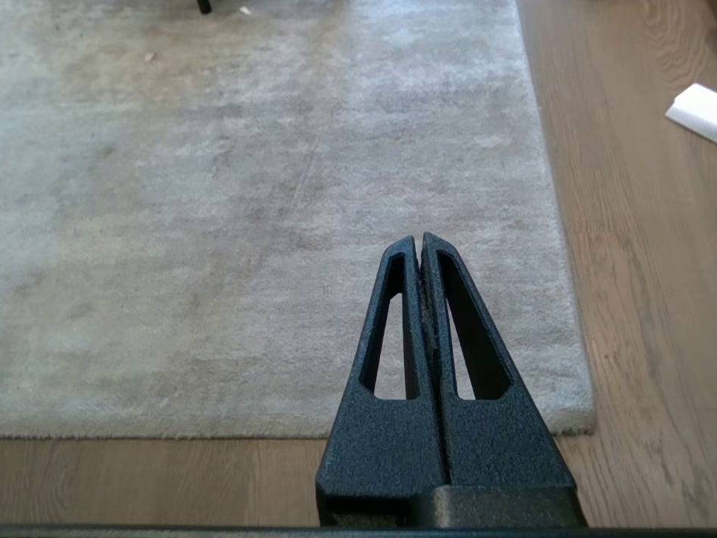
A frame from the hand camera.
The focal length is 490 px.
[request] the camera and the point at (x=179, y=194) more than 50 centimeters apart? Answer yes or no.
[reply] Yes.
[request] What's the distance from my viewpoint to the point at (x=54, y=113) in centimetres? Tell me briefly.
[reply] Depth: 105.6 centimeters.
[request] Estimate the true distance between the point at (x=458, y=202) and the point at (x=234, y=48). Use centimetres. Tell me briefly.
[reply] approx 64.3 centimeters
